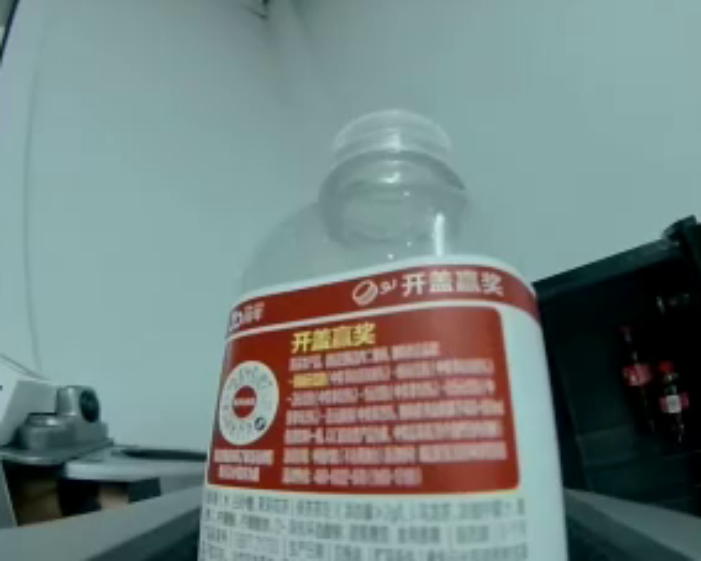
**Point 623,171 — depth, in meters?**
Around 0.793 m.

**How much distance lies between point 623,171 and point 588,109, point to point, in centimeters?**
About 20.0 cm apart.

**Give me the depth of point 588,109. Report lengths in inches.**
It's roughly 33.2 in from the lens.

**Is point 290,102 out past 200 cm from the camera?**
no

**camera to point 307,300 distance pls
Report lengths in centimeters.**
8.6 cm, roughly.

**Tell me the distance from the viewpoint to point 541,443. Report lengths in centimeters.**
Close to 6.3 cm.

